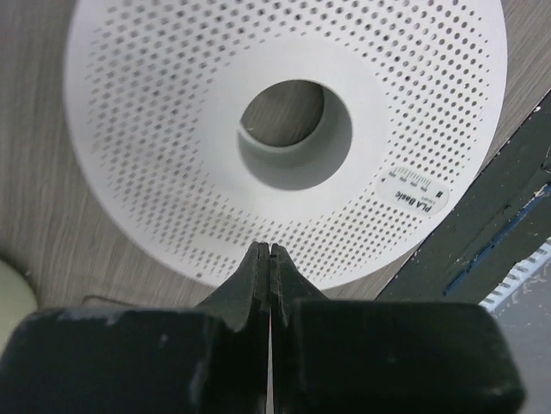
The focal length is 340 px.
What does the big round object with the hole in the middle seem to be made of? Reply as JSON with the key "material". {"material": "plastic"}
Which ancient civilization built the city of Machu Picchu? Machu Picchu was built by the Inca.
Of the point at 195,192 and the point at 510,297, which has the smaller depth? point at 195,192
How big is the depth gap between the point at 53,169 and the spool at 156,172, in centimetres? 6
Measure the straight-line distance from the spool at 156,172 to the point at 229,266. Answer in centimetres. 7
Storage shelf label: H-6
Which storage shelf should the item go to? The item should go to storage shelf H-6.
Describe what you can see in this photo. A large white disc with many small holes and a round opening in its middle lies on a brownish-grey surface with a wood-like grain. A dark gripper reaches in from the bottom edge. Part of a pale rounded object shows at the left, and there are dark and grey items at the right.
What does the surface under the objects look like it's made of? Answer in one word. Wood
